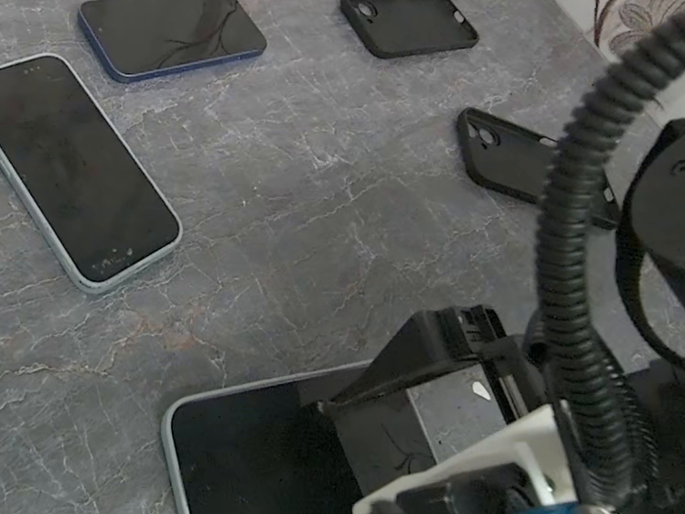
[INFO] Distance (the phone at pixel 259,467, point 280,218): 155 mm
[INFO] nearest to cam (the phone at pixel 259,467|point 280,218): the phone at pixel 259,467
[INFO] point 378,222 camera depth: 458 mm
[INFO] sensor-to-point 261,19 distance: 507 mm
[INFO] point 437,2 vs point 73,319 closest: point 73,319
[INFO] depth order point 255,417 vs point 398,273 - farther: point 398,273
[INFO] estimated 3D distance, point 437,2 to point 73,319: 508 mm
